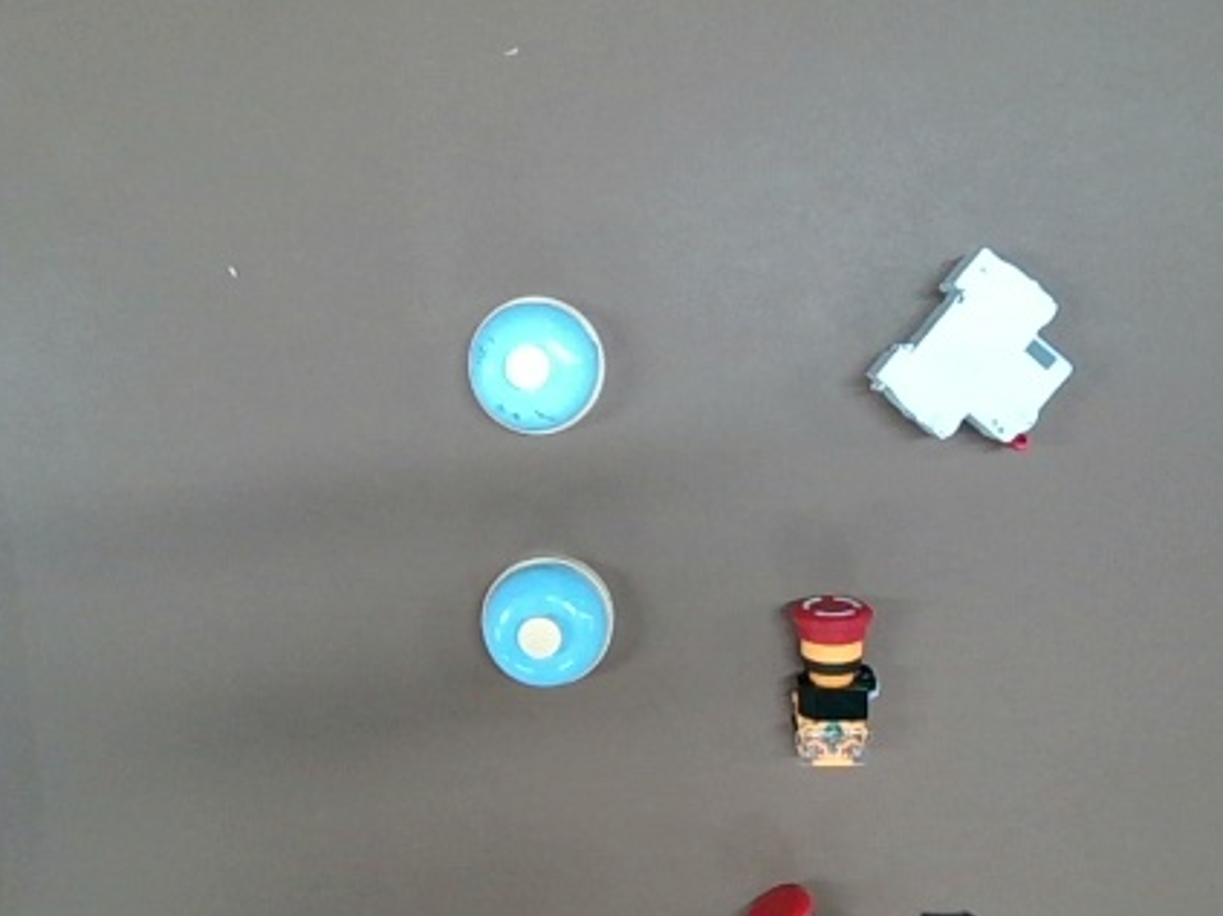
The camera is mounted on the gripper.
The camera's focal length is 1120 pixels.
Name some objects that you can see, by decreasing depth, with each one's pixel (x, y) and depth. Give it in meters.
1. toy figurine: [834, 692], 0.527 m
2. blue round cap: [547, 622], 0.513 m
3. blue round cap: [536, 365], 0.495 m
4. white plastic device: [981, 359], 0.494 m

